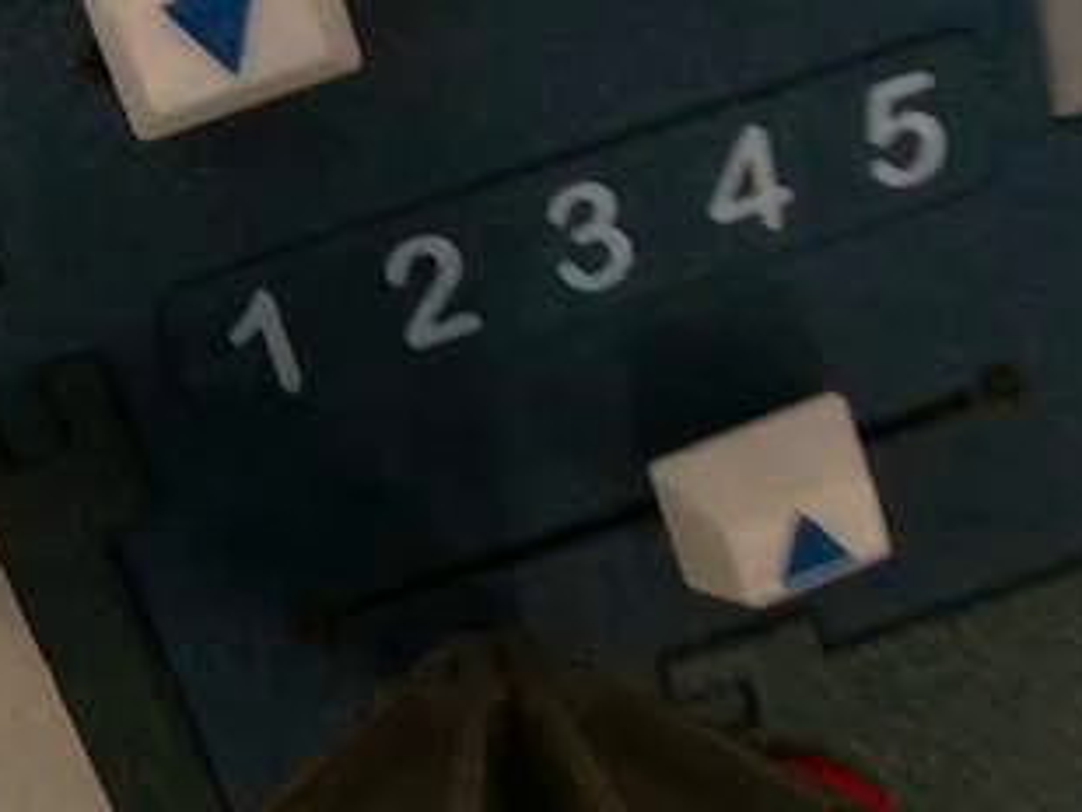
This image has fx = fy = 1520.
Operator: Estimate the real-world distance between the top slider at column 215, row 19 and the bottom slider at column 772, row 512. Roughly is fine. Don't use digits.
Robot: six centimetres
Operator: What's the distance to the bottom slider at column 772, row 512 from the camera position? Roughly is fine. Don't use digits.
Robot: thirteen centimetres
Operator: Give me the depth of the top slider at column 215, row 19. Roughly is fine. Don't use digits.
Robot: eleven centimetres
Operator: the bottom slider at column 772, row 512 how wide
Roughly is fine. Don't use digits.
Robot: two centimetres
